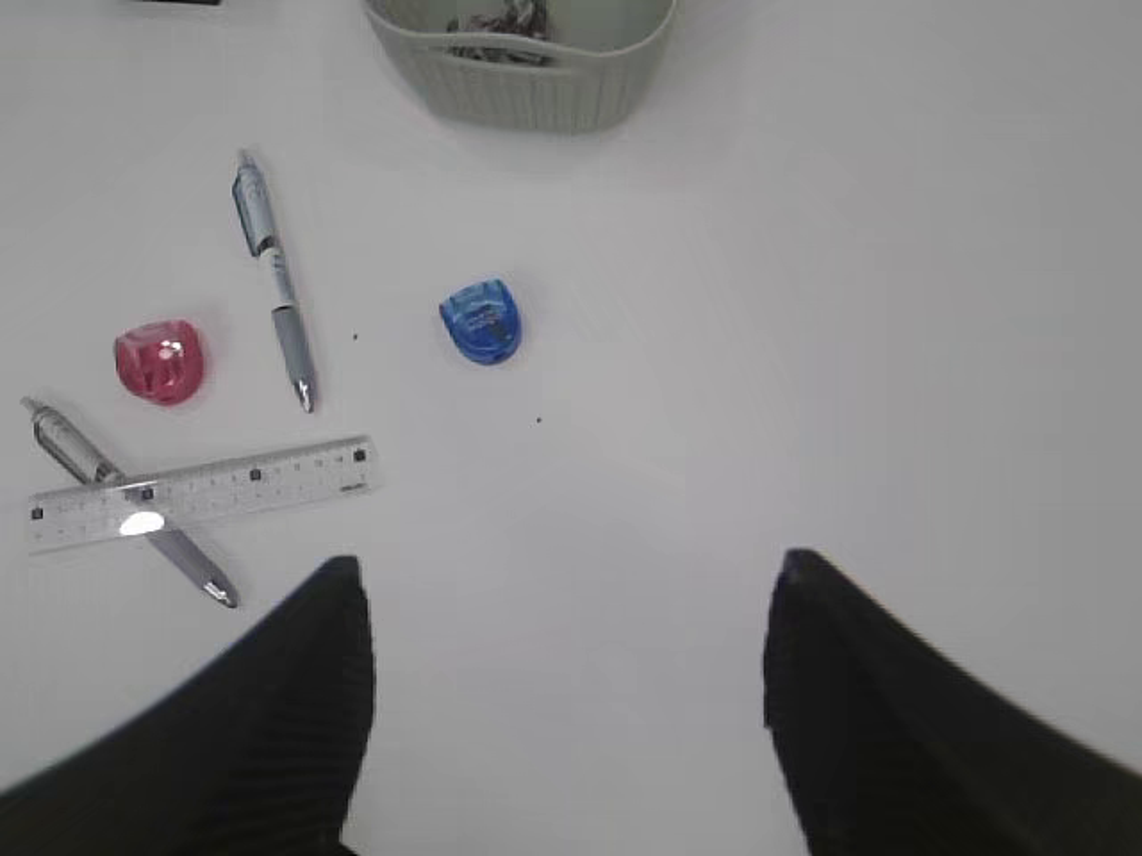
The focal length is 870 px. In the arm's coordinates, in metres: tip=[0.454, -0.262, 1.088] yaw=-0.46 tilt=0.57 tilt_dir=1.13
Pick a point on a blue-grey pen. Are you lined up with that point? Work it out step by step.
Blue-grey pen: at (252, 197)
Where the gripper would land: (564, 537)
Offset right in the picture ≈ -0.162 m
Offset up in the picture ≈ 0.178 m
Picture right, in the arm's axes = (cos(yaw), sin(yaw)) = (cos(-0.46), sin(-0.46)) = (0.896, -0.444)
Picture up, in the arm's axes = (-sin(yaw), cos(yaw)) = (0.444, 0.896)
Move = offset right * picture right + offset up * picture up = -0.162 * (0.896, -0.444) + 0.178 * (0.444, 0.896) = (-0.066, 0.231) m
Target = tip + move = (0.454, -0.262) + (-0.066, 0.231) = (0.388, -0.031) m
Distance to move = sqrt((-0.066)^2 + 0.231^2) = 0.240 m
Lined up (within 0.02 m)? 0.240 >= 0.02, so no
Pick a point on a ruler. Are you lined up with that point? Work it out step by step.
Ruler: at (311, 473)
Where the gripper would land: (564, 537)
Offset right in the picture ≈ -0.126 m
Offset up in the picture ≈ 0.033 m
Picture right, in the arm's axes = (cos(yaw), sin(yaw)) = (cos(-0.46), sin(-0.46)) = (0.896, -0.444)
Picture up, in the arm's axes = (-sin(yaw), cos(yaw)) = (0.444, 0.896)
Move = offset right * picture right + offset up * picture up = -0.126 * (0.896, -0.444) + 0.033 * (0.444, 0.896) = (-0.098, 0.086) m
Target = tip + move = (0.454, -0.262) + (-0.098, 0.086) = (0.356, -0.176) m
Distance to move = sqrt((-0.098)^2 + 0.086^2) = 0.130 m
Lined up (within 0.02 m)? 0.130 >= 0.02, so no
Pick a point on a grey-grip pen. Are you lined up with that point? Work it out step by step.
Grey-grip pen: at (57, 436)
Where the gripper would land: (564, 537)
Offset right in the picture ≈ -0.248 m
Offset up in the picture ≈ 0.051 m
Picture right, in the arm's axes = (cos(yaw), sin(yaw)) = (cos(-0.46), sin(-0.46)) = (0.896, -0.444)
Picture up, in the arm's axes = (-sin(yaw), cos(yaw)) = (0.444, 0.896)
Move = offset right * picture right + offset up * picture up = -0.248 * (0.896, -0.444) + 0.051 * (0.444, 0.896) = (-0.200, 0.156) m
Target = tip + move = (0.454, -0.262) + (-0.200, 0.156) = (0.254, -0.106) m
Distance to move = sqrt((-0.200)^2 + 0.156^2) = 0.254 m
Lined up (within 0.02 m)? 0.254 >= 0.02, so no
